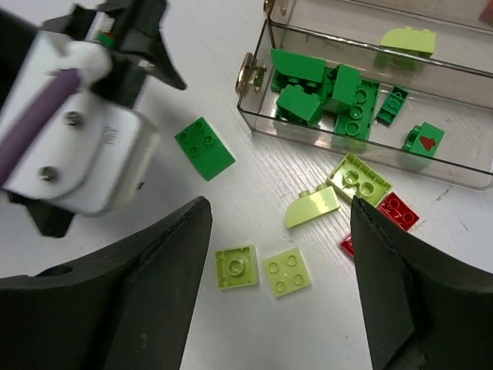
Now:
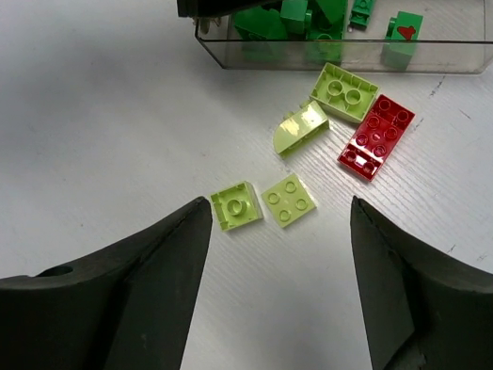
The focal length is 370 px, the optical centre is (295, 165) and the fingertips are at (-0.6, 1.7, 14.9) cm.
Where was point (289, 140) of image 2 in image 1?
[300, 217]
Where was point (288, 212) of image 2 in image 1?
[284, 284]
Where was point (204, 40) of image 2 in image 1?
[243, 110]
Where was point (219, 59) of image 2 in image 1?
[250, 123]
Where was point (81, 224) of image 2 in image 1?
[81, 247]
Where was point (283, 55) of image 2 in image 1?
[311, 132]
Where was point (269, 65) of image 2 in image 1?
[296, 138]
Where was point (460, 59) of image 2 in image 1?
[469, 174]
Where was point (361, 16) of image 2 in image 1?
[389, 114]
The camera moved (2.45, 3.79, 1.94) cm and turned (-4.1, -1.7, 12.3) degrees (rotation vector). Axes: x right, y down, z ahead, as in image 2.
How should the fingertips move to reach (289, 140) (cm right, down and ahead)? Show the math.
Match in image 1: (300, 217)
Lens distortion: small
With the camera's turn undone = (300, 217) rotated by (4.1, 1.7, -12.3) degrees = (319, 187)
Shift in y = 187 - 140 = 47 px
Pixels from centre = 187 - 165 = 22 px
Depth = (focal length × move down - pixels from centre × move ahead) / shift = (370 × 3.79 - 22 × 1.94) / 47 = (1402.3 - 42.68) / 47 = 1359.62 / 47 = 28.9 cm
Right of the camera = (x - centre x) × depth / focal length = (289 - 295) × 28.9 / 370 = -0.5 cm
Down from the camera = (y - centre y) × depth / focal length = (140 - 165) × 28.9 / 370 = -2.0 cm
Offset = (right, down, depth) - fingertips = (-0.5, -2.0, 28.9) - (-0.6, 1.7, 14.9) = (0.1, -3.7, 14.0) cm
Would closing now pinch that exact spot? no
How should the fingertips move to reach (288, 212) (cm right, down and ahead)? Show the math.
Match in image 1: (284, 284)
Lens distortion: small
With the camera's turn undone = (284, 284) rotated by (4.1, 1.7, -12.3) degrees = (317, 254)
Shift in y = 254 - 212 = 42 px
Pixels from centre = 254 - 165 = 89 px
Depth = (focal length × move down - pixels from centre × move ahead) / shift = (370 × 3.79 - 89 × 1.94) / 42 = (1402.3 - 172.66) / 42 = 1229.64 / 42 = 29.3 cm
Right of the camera = (x - centre x) × depth / focal length = (288 - 295) × 29.3 / 370 = -0.6 cm
Down from the camera = (y - centre y) × depth / focal length = (212 - 165) × 29.3 / 370 = 3.7 cm
Offset = (right, down, depth) - fingertips = (-0.6, 3.7, 29.3) - (-0.6, 1.7, 14.9) = (0.0, 2.0, 14.4) cm
Would closing now pinch that exact spot? no
